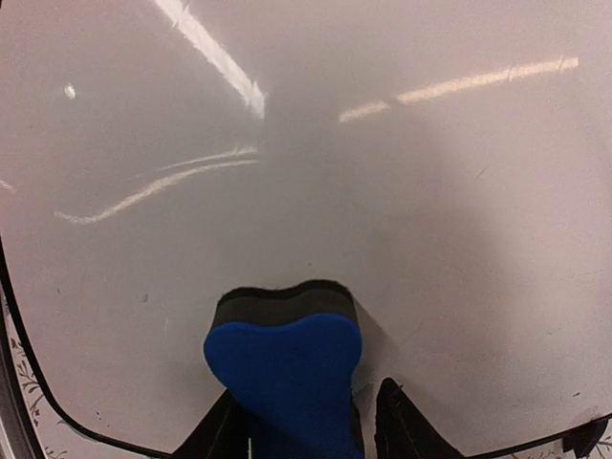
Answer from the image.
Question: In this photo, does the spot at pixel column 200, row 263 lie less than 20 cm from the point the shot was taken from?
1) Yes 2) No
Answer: 1) Yes

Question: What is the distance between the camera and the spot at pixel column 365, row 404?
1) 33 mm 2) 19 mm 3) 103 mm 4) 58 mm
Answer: 3) 103 mm

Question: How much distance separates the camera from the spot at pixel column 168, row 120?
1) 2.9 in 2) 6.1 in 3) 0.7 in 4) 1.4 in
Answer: 1) 2.9 in

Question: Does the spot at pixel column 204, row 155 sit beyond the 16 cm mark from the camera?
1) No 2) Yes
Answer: 1) No

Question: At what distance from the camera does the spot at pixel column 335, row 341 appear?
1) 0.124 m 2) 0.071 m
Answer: 2) 0.071 m

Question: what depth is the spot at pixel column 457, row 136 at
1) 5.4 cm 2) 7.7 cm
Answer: 2) 7.7 cm

